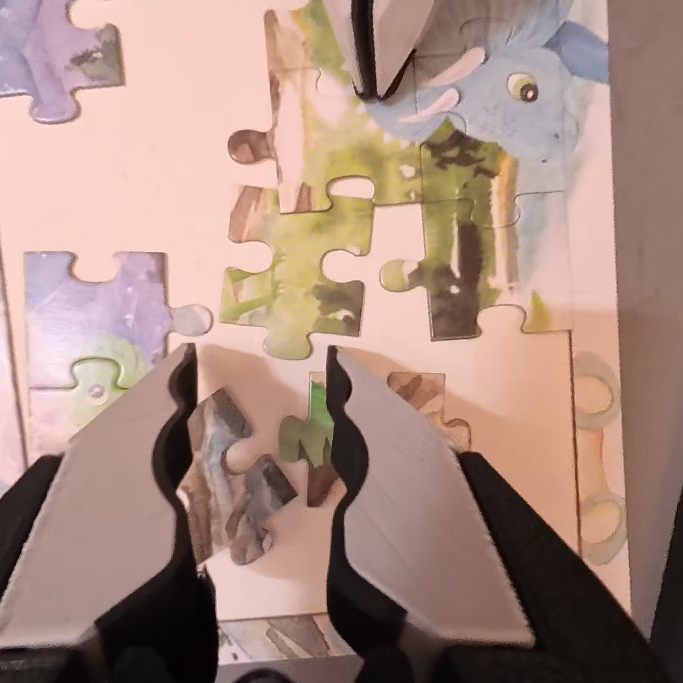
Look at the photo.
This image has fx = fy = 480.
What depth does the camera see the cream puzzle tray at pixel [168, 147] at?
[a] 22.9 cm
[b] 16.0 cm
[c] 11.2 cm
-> b
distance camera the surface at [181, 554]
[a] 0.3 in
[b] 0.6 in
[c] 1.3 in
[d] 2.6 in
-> d
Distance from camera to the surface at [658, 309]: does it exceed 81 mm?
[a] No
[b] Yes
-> b
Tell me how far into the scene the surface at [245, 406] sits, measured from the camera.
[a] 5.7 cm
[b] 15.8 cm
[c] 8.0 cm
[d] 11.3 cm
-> b
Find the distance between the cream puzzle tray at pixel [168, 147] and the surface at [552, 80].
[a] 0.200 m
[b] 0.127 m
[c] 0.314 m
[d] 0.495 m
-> b
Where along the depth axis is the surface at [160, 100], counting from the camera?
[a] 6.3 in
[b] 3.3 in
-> a
